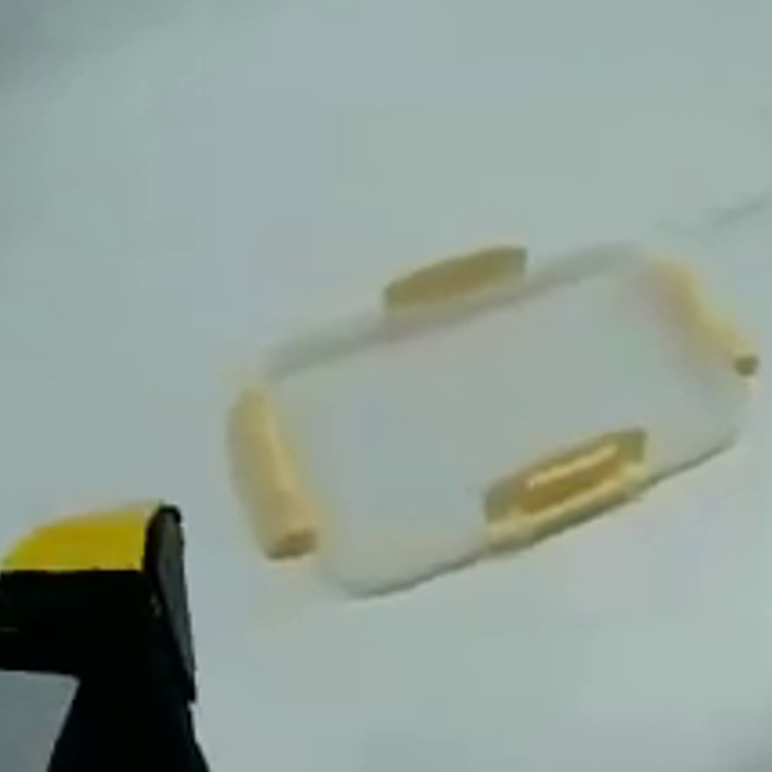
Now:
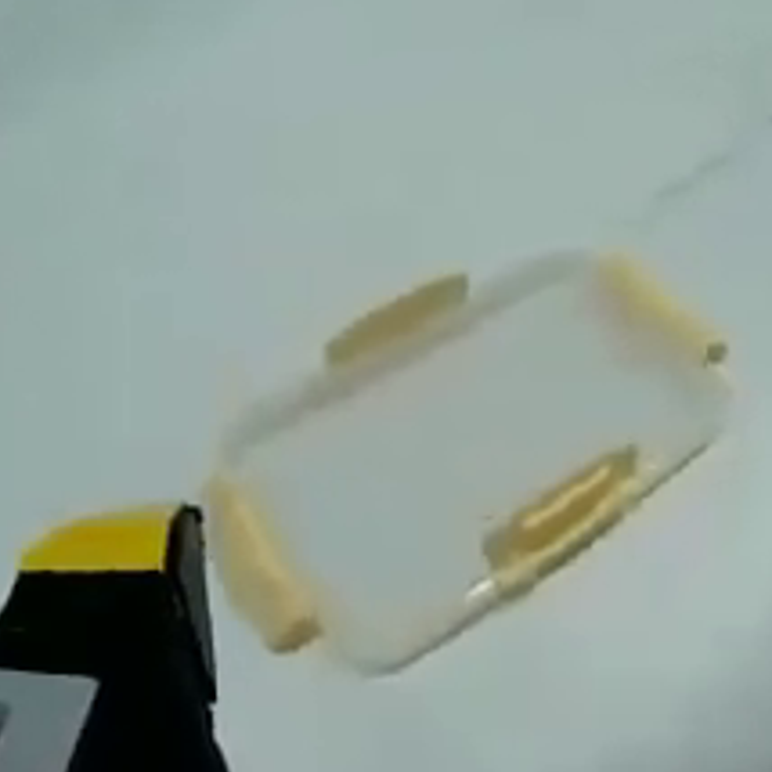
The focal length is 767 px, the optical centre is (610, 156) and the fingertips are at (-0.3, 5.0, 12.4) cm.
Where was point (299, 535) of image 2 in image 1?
[317, 458]
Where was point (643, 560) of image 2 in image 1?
[647, 540]
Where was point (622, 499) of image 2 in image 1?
[630, 481]
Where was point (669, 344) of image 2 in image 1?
[702, 349]
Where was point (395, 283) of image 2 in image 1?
[456, 245]
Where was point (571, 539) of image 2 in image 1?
[573, 507]
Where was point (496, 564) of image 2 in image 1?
[493, 516]
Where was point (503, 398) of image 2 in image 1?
[536, 368]
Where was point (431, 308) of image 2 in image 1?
[487, 274]
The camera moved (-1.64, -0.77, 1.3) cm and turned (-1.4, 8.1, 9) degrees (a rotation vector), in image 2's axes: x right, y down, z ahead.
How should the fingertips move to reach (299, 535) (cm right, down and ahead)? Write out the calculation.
Match in image 1: (317, 458)
Lens distortion: too large to triangulate
Estimated depth: about 22.6 cm
Right of the camera: about -10.7 cm
Down from the camera: about 13.1 cm
From the fingertips = (right, down, depth) - fingertips = (-10.7, 13.1, 22.6) - (-0.3, 5.0, 12.4) = (-10.4, 8.1, 10.2) cm
Between the fingers? no
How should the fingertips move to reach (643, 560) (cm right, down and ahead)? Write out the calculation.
Match in image 1: (647, 540)
Lens distortion: too large to triangulate
Estimated depth: about 23.6 cm
Right of the camera: about 1.2 cm
Down from the camera: about 13.8 cm
From the fingertips = (right, down, depth) - fingertips = (1.2, 13.8, 23.6) - (-0.3, 5.0, 12.4) = (1.5, 8.8, 11.2) cm
Between the fingers? no
